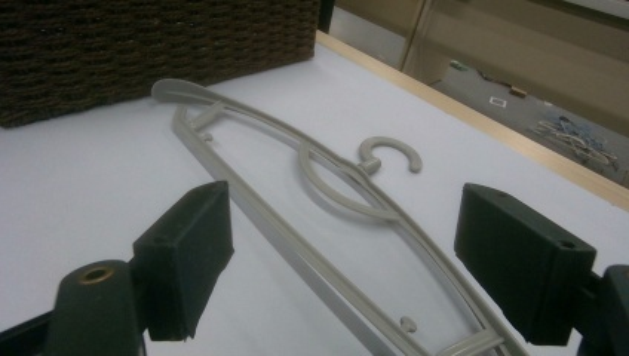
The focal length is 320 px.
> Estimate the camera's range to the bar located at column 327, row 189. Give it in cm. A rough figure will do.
about 26 centimetres
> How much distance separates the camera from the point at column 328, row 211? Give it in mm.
about 265 millimetres
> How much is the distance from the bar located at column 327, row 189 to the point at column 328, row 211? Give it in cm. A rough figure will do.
about 2 centimetres
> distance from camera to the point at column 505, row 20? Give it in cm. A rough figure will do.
about 138 centimetres
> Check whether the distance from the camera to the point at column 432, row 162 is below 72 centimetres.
yes
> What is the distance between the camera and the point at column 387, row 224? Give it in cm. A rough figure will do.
about 26 centimetres
